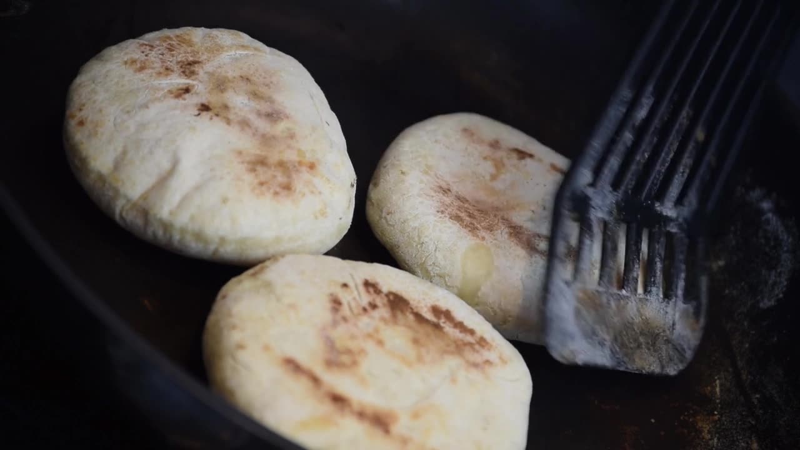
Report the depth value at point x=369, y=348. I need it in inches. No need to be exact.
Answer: 16 in
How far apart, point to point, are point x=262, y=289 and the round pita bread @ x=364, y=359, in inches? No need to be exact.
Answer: 2 in
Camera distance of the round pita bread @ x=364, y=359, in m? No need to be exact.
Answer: 0.39 m
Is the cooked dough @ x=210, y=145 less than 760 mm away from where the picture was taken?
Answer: Yes
